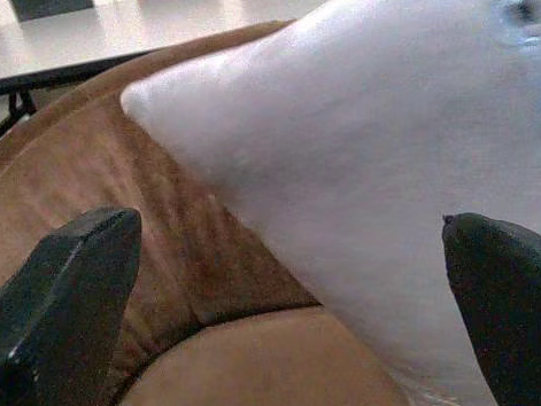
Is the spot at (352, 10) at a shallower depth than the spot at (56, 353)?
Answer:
No.
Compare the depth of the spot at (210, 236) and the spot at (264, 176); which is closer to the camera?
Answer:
The spot at (264, 176).
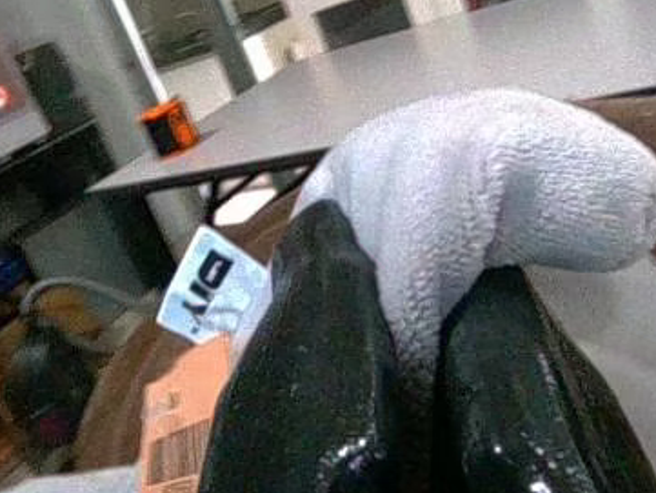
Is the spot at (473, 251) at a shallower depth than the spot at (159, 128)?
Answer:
Yes.
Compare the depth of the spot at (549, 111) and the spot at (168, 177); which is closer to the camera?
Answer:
The spot at (549, 111).
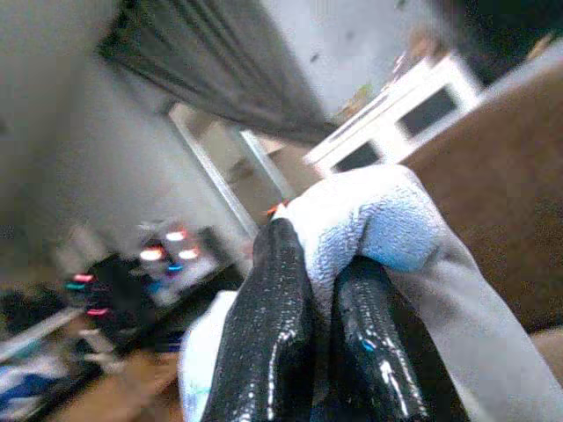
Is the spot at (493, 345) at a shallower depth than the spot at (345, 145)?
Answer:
Yes.
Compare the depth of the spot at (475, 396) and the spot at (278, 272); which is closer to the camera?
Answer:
The spot at (278, 272).
